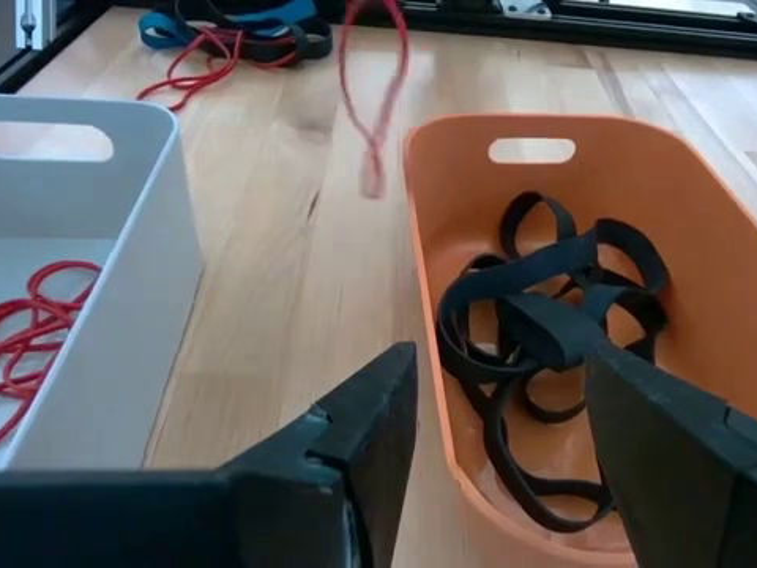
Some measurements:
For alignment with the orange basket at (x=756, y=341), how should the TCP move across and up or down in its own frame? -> It's 0.118 metres right and 0.041 metres down in the gripper's frame.
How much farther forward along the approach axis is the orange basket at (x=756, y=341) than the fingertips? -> Something like 0.093 metres.
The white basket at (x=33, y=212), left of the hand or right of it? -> I'm going with left.
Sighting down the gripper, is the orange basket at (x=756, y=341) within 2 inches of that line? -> No.
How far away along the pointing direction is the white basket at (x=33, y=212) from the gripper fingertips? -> Around 0.160 metres forward.
